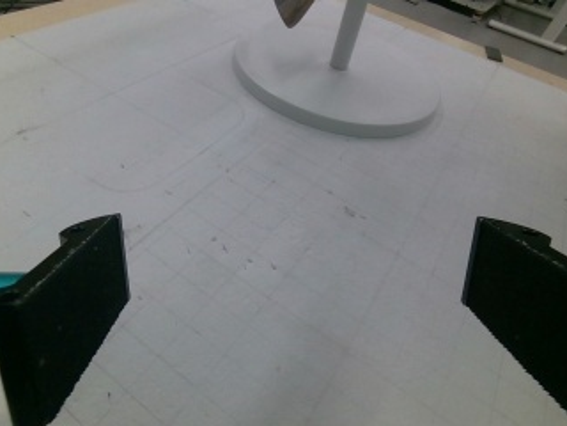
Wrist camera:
> Please report the distance between the lens and the spot at pixel (x=114, y=265).
That's 8.4 centimetres.
> Can you tell me whether the spot at pixel (x=38, y=244) or the spot at pixel (x=80, y=277) is closer to the camera?
The spot at pixel (x=80, y=277), by the look of it.
> The spot at pixel (x=539, y=245) — depth?
The depth is 8.2 centimetres.
> Which one is deeper in the image, the spot at pixel (x=7, y=157) or the spot at pixel (x=121, y=347)?
The spot at pixel (x=7, y=157) is farther.
